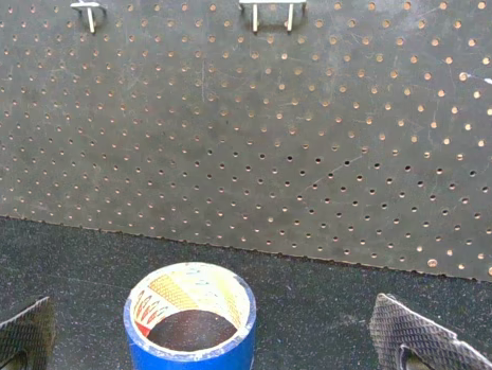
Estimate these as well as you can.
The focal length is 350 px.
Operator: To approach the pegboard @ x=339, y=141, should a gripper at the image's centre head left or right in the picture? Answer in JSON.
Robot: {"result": "right"}
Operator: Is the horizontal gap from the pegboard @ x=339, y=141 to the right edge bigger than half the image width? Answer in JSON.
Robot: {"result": "no"}
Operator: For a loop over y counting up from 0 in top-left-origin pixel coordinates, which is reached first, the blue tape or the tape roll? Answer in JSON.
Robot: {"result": "the tape roll"}
